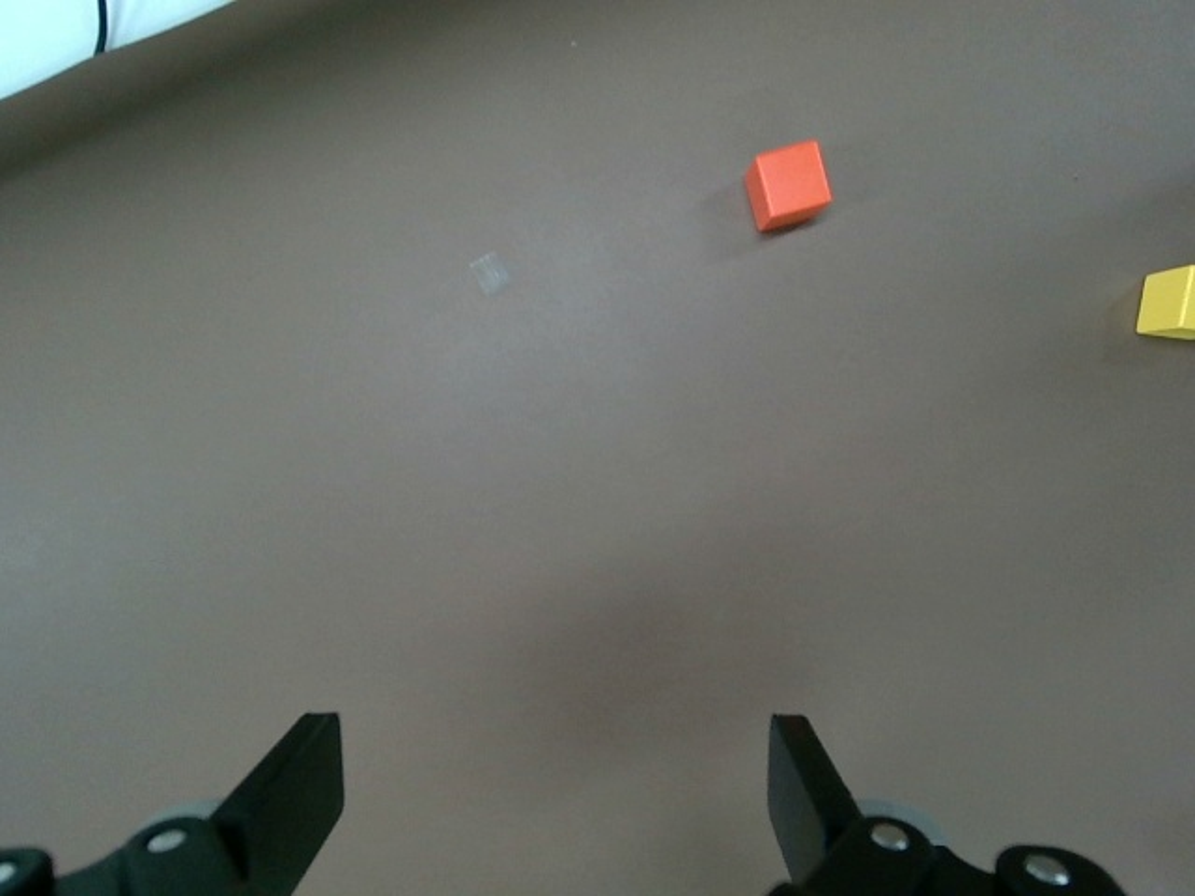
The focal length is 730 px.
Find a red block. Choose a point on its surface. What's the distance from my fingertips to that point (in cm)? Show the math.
Where the fingertips would meet: pixel (558, 729), depth ≈ 16.4 cm
Red block: pixel (787, 178), depth ≈ 54.2 cm
Forward = object depth - fingertip depth = 54.2 - 16.4 = 37.8 cm
Right of the fingertips ≈ 14.8 cm
Down from the fingertips ≈ -27.1 cm
Distance = √(forward² + right² + down²) = √(37.8² + 14.8² + (-27.1)²) = 48.8 cm
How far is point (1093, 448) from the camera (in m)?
0.609
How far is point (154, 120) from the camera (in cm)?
58.5
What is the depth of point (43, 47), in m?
0.577
